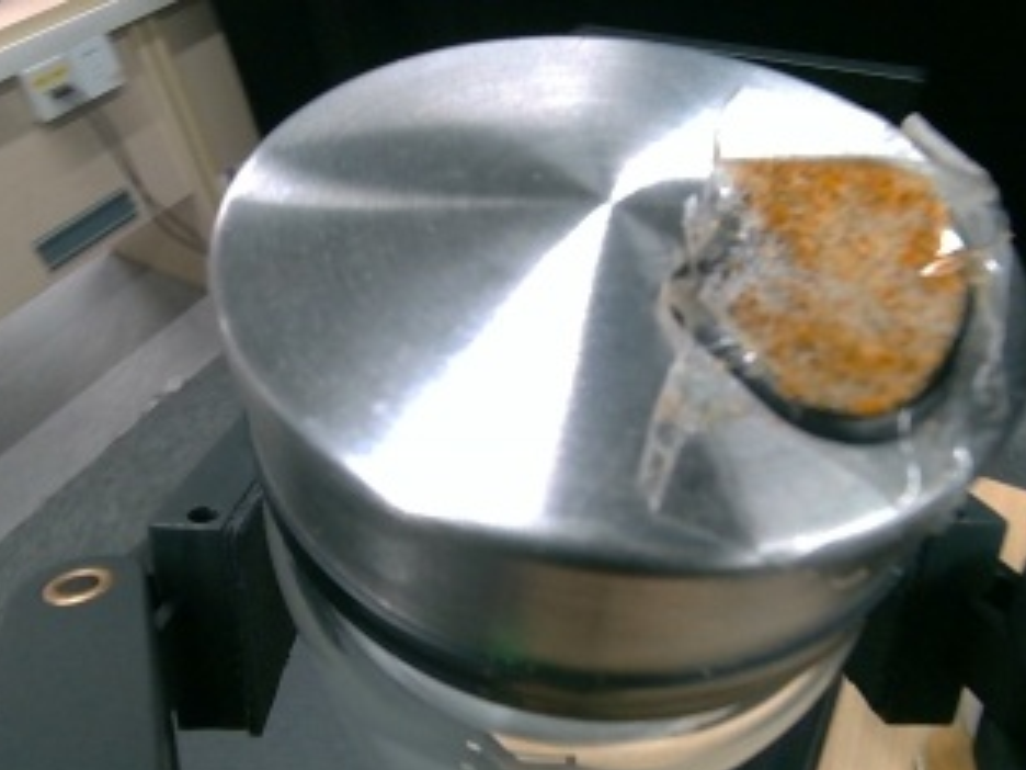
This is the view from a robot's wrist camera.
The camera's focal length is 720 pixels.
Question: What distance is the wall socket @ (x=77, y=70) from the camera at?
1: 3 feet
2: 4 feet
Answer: 2

